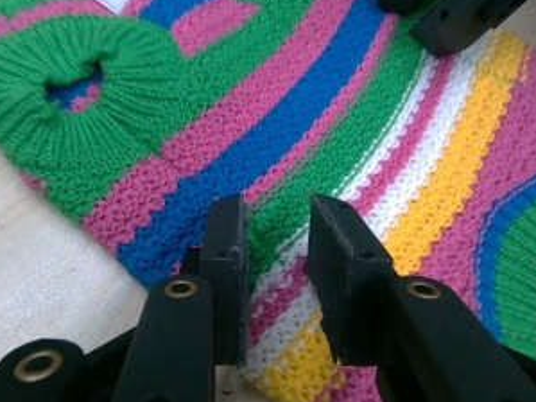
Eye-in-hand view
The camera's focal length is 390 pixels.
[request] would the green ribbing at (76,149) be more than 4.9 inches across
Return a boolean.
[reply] False
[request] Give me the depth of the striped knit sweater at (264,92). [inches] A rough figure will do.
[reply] Around 5 inches.
